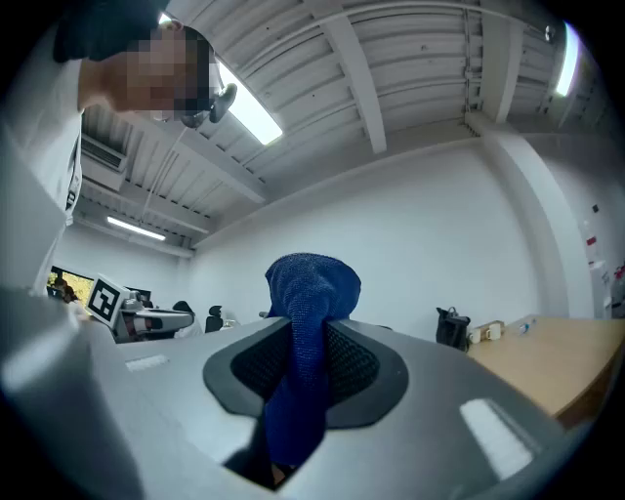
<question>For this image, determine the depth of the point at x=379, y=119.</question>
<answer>94.0cm.</answer>
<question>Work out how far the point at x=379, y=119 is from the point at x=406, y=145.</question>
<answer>36.3cm.</answer>
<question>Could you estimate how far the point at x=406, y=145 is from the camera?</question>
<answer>107.3cm.</answer>
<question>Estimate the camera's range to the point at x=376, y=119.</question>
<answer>94.6cm.</answer>
